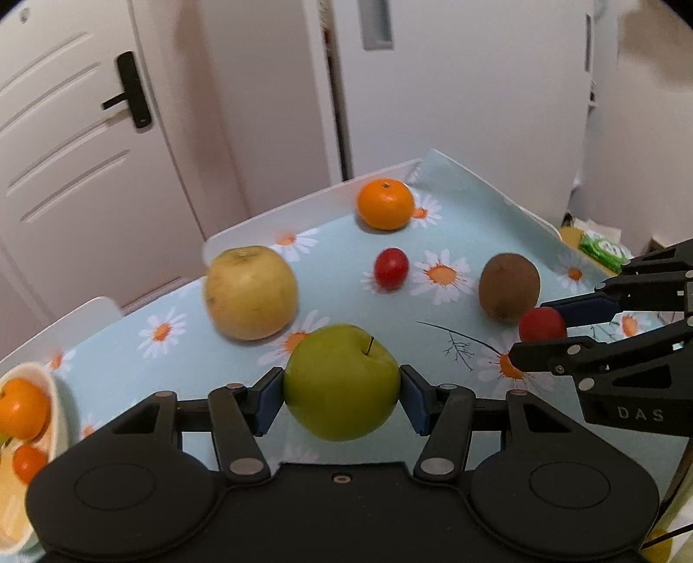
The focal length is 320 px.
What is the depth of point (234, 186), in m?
1.12
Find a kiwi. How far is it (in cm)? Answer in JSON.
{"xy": [509, 284], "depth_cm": 21.3}
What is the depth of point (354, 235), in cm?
32.6
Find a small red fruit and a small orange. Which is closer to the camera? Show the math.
Small red fruit: pixel (390, 268), depth ~ 25.3 cm
Small orange: pixel (386, 202), depth ~ 30.6 cm
Comparison: 25.3 < 30.6
Answer: small red fruit
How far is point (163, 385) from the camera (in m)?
0.22
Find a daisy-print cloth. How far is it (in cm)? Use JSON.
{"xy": [167, 344], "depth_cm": 25.0}
